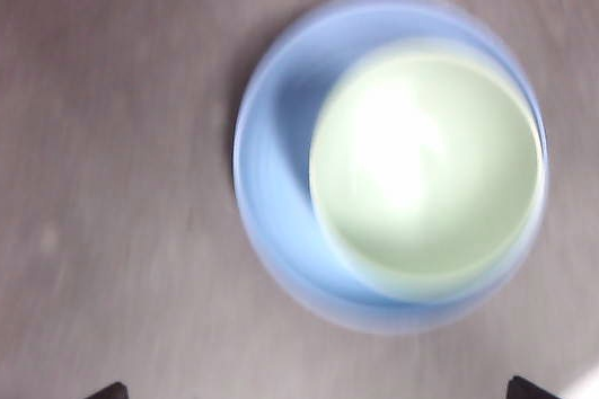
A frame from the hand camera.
- What is the projected distance from the fingertips to the bowl near column 426, row 165 along the approach direction? Round it.
- Still 23 cm.
- how do i move the hand so it points straight at the plate near column 272, row 169, left/right and up/down
Round it.
- 3 cm to the left and 2 cm up.
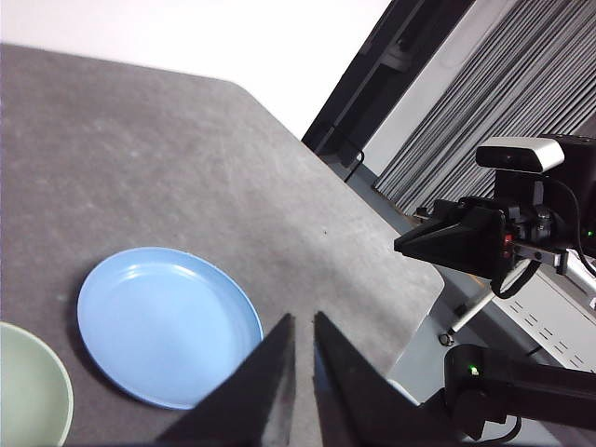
- What is the projected distance from the fingertips to the plate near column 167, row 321 along the approach direction? Round it.
- Still 29 cm.
- how do i move the hand so it points straight at the bowl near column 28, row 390, left/right and up/down
Round it.
- 21 cm to the left and 16 cm down.
